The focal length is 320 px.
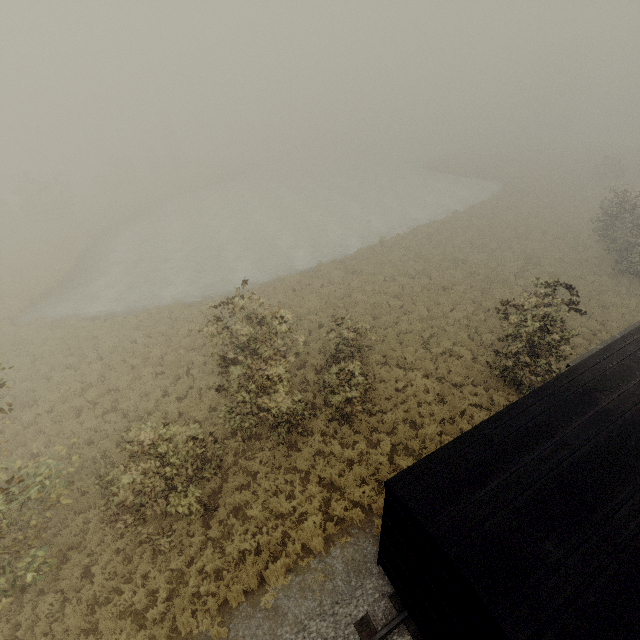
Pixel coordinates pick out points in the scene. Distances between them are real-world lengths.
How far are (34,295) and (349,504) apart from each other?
2736 centimetres

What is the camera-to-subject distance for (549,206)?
106ft

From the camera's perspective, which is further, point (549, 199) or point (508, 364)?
point (549, 199)

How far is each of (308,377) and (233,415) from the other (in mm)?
4419

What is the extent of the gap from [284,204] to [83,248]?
2323cm

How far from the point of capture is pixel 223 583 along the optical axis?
8.80 m

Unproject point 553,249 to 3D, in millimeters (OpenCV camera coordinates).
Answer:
(17934, -5415, 24578)

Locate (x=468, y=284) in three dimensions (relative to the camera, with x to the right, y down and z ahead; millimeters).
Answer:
(9927, -2373, 21391)

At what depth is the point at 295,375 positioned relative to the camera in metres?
15.5

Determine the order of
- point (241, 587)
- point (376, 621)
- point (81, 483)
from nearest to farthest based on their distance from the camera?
point (376, 621) → point (241, 587) → point (81, 483)

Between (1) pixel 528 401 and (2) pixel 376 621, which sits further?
(2) pixel 376 621

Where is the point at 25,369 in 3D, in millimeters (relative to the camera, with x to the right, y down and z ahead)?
(-14811, 2490, 16094)

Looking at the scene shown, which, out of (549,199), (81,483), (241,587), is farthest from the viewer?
(549,199)

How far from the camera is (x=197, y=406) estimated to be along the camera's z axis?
1399 cm

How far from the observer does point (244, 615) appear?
8.12 metres

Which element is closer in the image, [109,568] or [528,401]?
[528,401]

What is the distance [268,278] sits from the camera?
24.5 meters

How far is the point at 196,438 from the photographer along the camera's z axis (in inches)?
385
